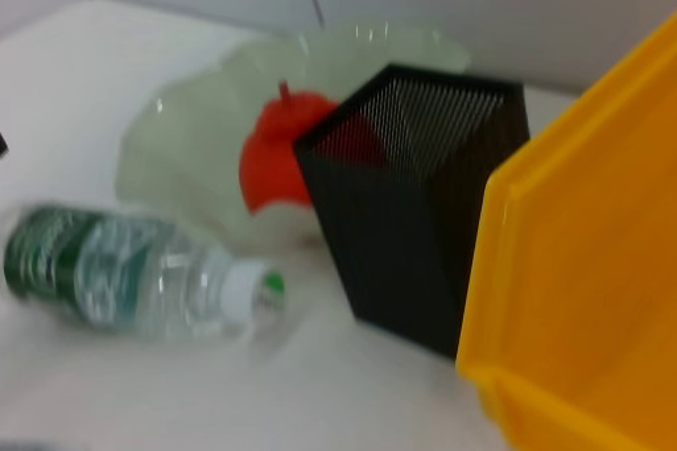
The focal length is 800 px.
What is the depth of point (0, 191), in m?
0.594
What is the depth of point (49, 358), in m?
0.429
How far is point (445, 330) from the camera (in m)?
0.346
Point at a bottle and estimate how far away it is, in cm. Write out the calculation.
Location: (119, 274)
Edge pixels: (120, 332), (146, 216)
Span in pixels = √((146 - 120)² + (332 - 216)²) = 119 px
Physical span ≈ 6.0 cm
Depth = focal length × physical span / span in pixels = 800 × 6.0 / 119 = 40.3 cm
